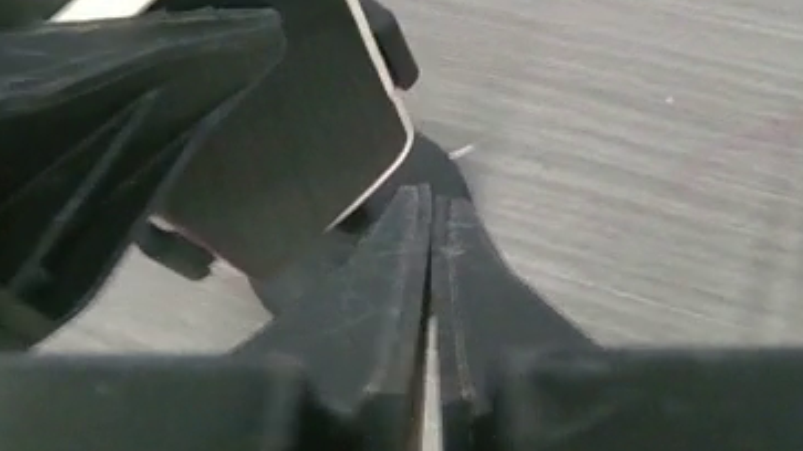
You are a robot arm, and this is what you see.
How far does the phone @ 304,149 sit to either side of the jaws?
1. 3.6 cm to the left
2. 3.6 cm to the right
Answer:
1. 3.6 cm to the left
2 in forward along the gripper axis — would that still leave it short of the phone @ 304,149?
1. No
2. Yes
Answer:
2. Yes
